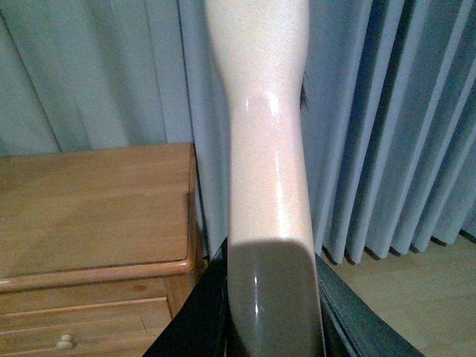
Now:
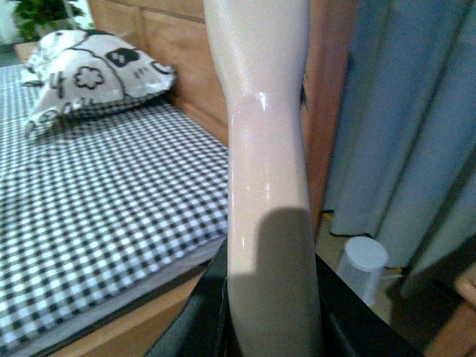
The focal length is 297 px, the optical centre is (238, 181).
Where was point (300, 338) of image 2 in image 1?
on the gripper
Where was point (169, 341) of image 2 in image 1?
on the gripper
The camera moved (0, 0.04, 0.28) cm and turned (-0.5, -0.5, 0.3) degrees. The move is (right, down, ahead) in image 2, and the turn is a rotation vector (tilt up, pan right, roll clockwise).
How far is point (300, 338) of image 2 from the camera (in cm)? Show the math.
In image 1: it moves with the camera, so can't triangulate
Depth ≈ 6.7 cm
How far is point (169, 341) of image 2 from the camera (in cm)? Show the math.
In image 1: it moves with the camera, so can't triangulate
Depth ≈ 5.9 cm
